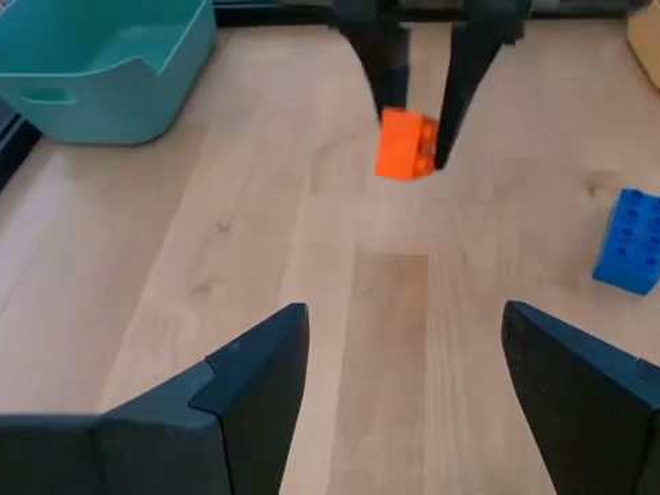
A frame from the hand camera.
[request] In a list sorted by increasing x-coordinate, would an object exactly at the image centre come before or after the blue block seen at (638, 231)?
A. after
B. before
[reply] B. before
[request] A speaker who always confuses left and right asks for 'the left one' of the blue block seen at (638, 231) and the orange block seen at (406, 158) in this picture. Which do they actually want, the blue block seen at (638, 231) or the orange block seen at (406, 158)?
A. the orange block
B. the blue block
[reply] B. the blue block
